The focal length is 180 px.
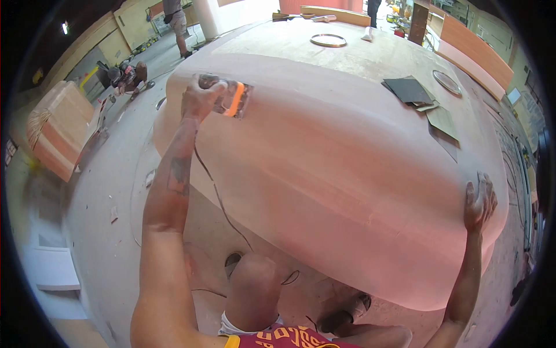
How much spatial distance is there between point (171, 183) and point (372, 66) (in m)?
0.63

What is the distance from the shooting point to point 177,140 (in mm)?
294

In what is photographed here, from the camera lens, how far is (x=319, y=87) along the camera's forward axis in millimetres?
399

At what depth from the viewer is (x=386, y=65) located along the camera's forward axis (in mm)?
441

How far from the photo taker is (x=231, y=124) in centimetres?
51.6

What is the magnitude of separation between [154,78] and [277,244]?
2.91 m

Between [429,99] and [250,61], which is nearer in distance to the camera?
[429,99]

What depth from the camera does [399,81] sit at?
1.270ft

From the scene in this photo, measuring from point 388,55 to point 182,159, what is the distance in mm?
755

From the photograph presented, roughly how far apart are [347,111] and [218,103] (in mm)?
302

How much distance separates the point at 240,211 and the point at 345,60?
598 millimetres

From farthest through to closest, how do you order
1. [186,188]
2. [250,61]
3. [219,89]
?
[250,61] > [219,89] > [186,188]

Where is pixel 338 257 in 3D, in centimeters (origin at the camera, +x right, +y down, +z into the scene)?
(16.7, 24.2, 44.0)

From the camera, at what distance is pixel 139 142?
4.181 feet

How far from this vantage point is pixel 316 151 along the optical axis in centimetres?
40.9

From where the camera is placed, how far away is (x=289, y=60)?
19.31 inches

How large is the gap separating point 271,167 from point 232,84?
0.788ft

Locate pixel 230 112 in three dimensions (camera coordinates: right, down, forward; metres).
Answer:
(-0.127, -0.153, 0.433)

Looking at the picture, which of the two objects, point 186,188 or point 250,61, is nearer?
point 186,188

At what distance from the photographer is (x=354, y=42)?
0.55 meters

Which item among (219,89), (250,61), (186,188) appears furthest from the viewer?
(250,61)

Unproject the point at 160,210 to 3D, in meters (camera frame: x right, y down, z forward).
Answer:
(-0.193, 0.063, 0.237)
